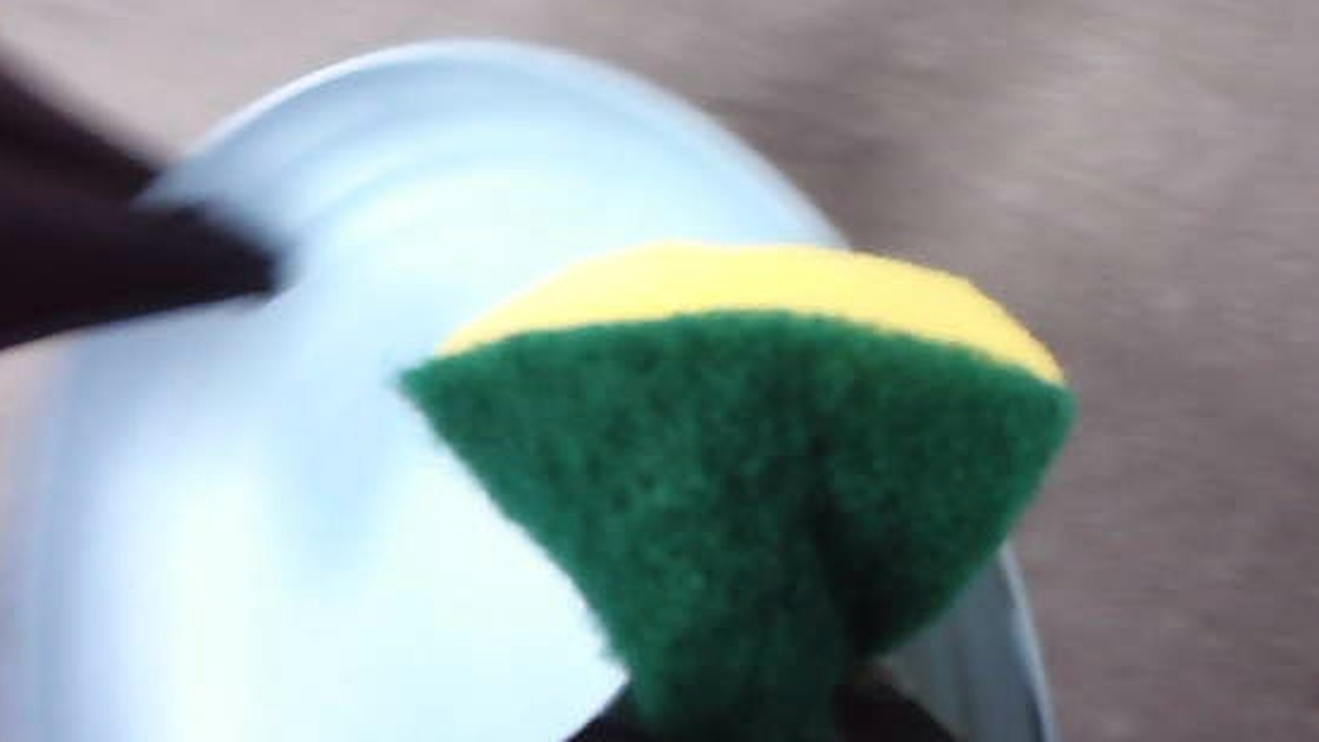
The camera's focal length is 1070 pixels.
> Who's closer to the camera, the cloth or the plate?
cloth
> What gripper opening do I need for the cloth (centimetres)? Number only.
4.8
> Quick check: how far is the cloth at (x=752, y=492) from the plate at (x=313, y=564) (centimetres)? Number only.
16.0
